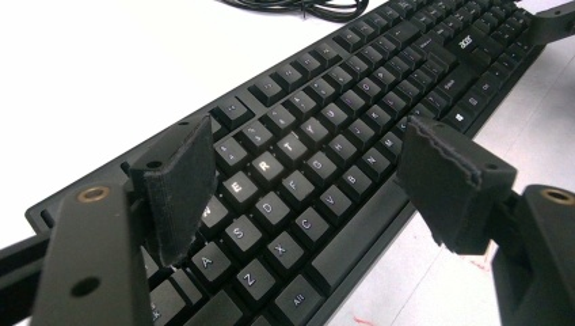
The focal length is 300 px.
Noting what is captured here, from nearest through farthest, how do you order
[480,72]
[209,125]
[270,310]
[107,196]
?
[107,196], [209,125], [270,310], [480,72]

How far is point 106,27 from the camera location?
0.706 feet

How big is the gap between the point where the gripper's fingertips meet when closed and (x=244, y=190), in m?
0.052

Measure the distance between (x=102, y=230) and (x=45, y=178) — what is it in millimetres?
128

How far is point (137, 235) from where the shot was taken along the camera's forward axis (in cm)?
6.8

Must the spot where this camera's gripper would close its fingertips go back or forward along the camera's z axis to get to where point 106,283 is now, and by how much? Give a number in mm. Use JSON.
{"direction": "back", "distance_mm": 57}

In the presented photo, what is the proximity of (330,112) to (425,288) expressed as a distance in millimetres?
113

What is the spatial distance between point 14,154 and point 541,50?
42.0 cm

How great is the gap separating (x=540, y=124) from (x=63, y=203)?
31.8 centimetres

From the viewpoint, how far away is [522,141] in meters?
0.228

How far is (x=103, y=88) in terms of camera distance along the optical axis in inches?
7.41

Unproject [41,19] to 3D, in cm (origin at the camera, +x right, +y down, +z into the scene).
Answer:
(-17.5, -10.2, 20.8)

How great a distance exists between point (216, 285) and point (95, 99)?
140 millimetres

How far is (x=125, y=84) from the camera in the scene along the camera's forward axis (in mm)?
193

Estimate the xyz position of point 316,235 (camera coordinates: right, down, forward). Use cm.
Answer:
(1.4, 3.6, 14.4)

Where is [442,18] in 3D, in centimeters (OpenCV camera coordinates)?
(14.0, -13.0, 26.3)

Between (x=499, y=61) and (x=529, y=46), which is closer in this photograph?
(x=499, y=61)

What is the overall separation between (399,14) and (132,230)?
264 mm

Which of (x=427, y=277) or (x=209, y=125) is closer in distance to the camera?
(x=209, y=125)

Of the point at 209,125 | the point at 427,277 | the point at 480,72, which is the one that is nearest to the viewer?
the point at 209,125

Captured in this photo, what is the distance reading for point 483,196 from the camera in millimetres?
71

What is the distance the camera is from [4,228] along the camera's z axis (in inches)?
5.50

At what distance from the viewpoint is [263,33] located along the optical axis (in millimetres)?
242

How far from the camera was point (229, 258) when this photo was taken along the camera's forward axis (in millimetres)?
133

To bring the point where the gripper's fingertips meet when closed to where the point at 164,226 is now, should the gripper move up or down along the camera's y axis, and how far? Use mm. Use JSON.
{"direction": "down", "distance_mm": 22}

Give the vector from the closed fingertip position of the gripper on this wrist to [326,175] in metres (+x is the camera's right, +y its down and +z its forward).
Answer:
(0.016, 0.012, 0.052)

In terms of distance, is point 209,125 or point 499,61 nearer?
point 209,125
